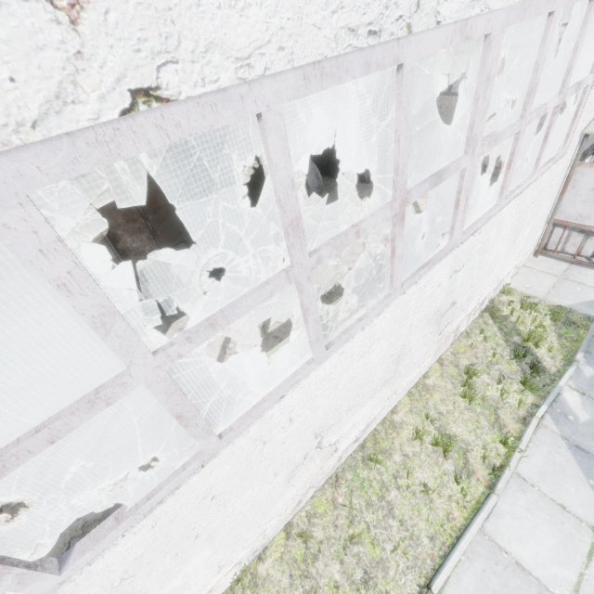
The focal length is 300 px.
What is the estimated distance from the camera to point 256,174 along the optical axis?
11.3 metres

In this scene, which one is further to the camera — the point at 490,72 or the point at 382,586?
the point at 382,586

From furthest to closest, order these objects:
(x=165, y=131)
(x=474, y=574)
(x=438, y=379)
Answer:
(x=438, y=379) > (x=474, y=574) > (x=165, y=131)

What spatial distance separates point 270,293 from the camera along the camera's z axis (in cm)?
225

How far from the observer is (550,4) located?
10.3ft

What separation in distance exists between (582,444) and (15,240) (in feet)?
22.4

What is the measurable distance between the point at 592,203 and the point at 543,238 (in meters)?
1.08

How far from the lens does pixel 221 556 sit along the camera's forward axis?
3.48m

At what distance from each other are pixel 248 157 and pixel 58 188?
603cm

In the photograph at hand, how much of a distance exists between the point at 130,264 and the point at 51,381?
3402 mm

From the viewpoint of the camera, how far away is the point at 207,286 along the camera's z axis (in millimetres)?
7742

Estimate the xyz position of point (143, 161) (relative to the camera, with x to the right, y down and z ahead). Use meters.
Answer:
(-3.80, -3.36, 7.35)

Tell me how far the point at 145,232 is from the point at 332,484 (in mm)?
7041

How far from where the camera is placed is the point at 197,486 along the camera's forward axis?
8.58ft

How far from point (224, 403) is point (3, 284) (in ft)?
39.2

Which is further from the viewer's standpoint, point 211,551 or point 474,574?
point 474,574

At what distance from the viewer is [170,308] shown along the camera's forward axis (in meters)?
8.66

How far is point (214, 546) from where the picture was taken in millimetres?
3277

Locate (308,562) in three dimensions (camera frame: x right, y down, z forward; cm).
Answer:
(16, 361, 403)

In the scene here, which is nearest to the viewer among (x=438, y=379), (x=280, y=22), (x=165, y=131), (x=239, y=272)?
(x=165, y=131)

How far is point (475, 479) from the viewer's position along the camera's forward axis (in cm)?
406

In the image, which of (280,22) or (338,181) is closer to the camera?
(280,22)

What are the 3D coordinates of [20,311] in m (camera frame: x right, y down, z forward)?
(-9.30, 0.48, 10.00)
